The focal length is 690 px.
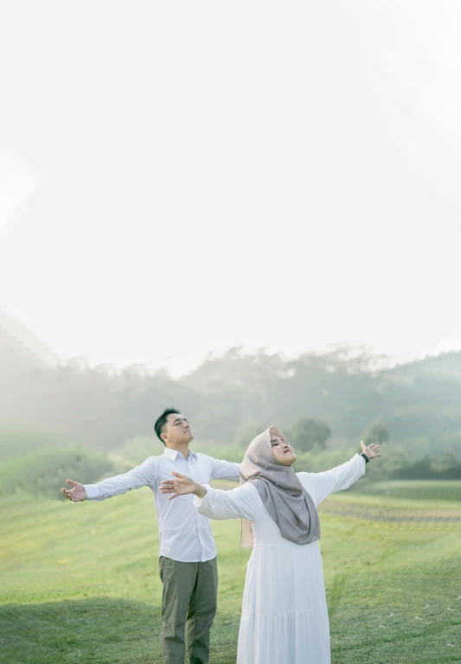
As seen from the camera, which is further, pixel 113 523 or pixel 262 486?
pixel 113 523

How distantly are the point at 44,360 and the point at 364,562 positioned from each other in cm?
502

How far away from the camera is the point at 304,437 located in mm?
9969

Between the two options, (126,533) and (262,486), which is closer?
(262,486)

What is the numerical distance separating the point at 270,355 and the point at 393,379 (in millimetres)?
1926

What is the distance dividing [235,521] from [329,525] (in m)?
1.13

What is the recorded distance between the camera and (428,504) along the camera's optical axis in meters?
8.96

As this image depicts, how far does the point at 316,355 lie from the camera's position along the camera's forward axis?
34.8ft

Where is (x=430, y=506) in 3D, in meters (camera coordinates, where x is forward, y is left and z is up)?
(8.90, -2.58, -2.25)

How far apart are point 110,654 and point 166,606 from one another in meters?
1.85

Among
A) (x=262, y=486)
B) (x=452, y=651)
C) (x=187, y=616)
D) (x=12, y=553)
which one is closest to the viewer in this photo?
(x=262, y=486)

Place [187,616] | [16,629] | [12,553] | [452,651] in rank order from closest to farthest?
[187,616], [452,651], [16,629], [12,553]

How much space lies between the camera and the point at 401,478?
966 cm

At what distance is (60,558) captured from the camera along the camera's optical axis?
7.92 meters

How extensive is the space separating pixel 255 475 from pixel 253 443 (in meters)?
0.13

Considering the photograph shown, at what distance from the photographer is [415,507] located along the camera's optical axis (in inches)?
353

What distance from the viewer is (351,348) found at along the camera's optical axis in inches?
418

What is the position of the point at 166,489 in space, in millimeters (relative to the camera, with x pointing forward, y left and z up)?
(2381, 221, -545)

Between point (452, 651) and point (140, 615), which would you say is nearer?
point (452, 651)

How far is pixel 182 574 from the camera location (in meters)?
3.17

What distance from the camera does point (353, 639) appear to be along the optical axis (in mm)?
4777

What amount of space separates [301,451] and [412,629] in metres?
4.92

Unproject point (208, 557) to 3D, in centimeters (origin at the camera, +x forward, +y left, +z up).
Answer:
(325, 10, -106)
